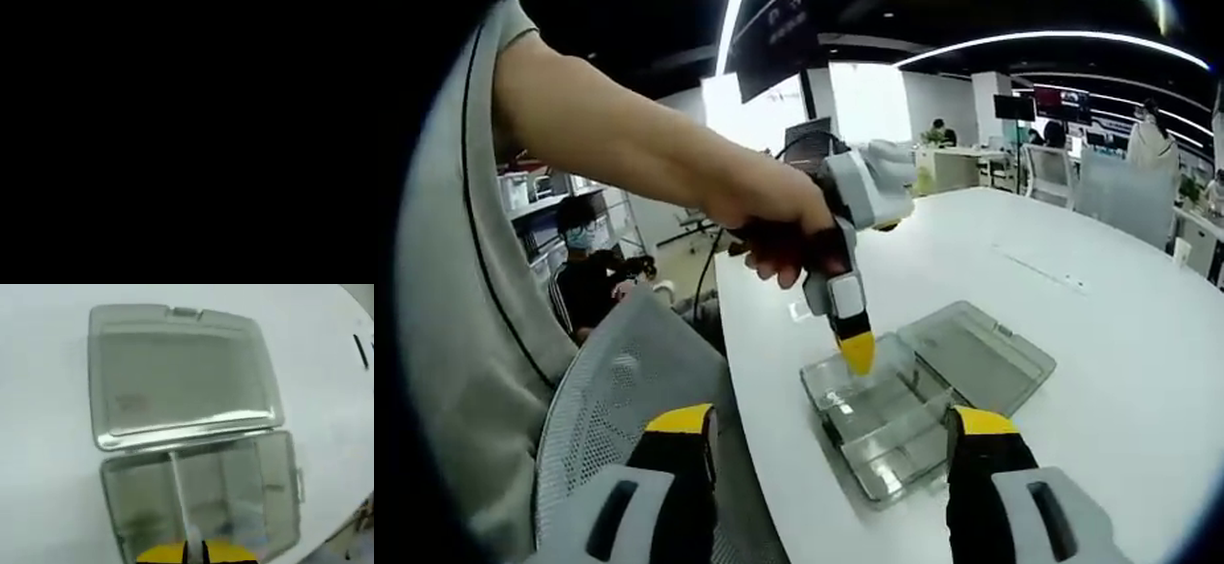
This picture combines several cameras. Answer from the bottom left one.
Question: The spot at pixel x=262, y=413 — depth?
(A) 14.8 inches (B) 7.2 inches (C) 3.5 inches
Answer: (B)

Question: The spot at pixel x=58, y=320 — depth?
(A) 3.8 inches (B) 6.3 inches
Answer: (B)

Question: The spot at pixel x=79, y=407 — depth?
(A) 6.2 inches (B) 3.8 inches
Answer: (A)

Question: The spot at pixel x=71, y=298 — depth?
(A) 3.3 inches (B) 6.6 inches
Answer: (B)

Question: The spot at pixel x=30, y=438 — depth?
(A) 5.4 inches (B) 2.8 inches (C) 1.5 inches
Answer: (A)

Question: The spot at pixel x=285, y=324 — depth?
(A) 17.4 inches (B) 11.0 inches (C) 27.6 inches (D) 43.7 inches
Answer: (B)

